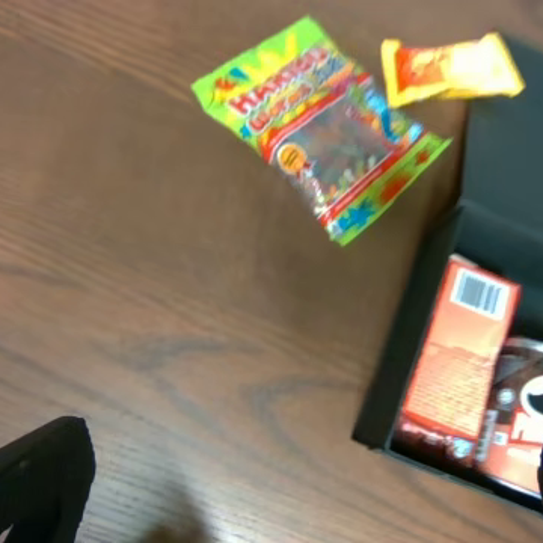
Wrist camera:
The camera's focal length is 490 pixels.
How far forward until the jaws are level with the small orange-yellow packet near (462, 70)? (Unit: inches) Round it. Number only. 16
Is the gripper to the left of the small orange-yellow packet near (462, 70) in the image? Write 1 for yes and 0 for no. 1
